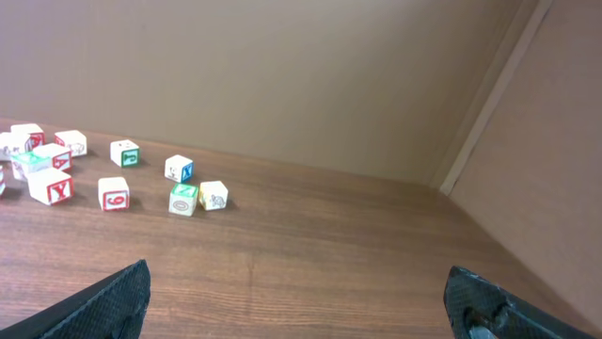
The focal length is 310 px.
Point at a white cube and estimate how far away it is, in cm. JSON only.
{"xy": [51, 182], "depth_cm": 35.6}
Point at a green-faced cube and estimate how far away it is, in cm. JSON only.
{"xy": [184, 192], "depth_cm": 40.4}
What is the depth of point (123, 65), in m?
0.527
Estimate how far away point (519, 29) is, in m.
0.607
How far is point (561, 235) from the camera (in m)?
0.493
